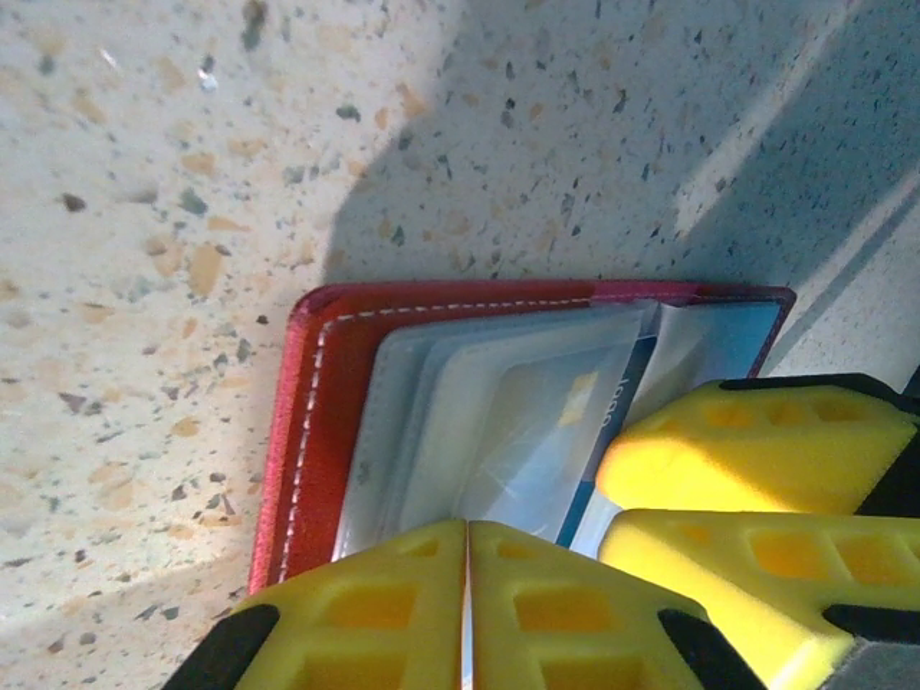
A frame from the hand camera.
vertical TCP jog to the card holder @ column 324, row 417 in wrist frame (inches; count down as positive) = -1.2
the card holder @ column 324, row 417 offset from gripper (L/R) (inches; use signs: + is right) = -0.7
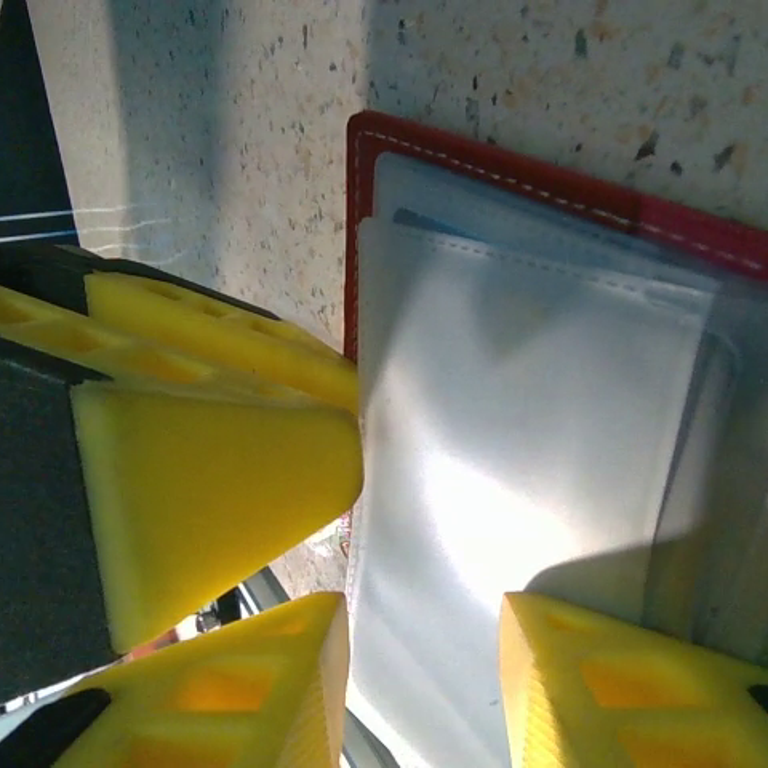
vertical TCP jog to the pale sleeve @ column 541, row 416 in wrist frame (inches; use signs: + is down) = -1.3
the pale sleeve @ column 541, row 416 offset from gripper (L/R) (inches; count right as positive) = 0.6
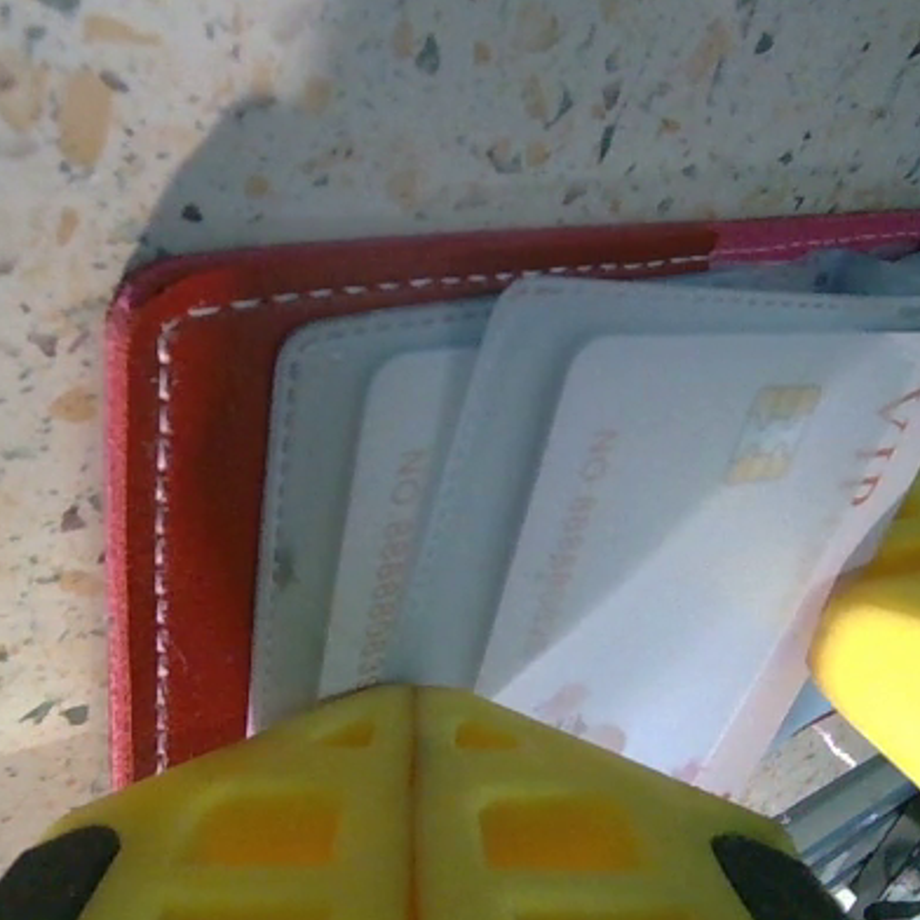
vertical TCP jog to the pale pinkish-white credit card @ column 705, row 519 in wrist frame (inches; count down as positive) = -0.6
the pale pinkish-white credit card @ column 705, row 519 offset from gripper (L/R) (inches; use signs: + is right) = 1.3
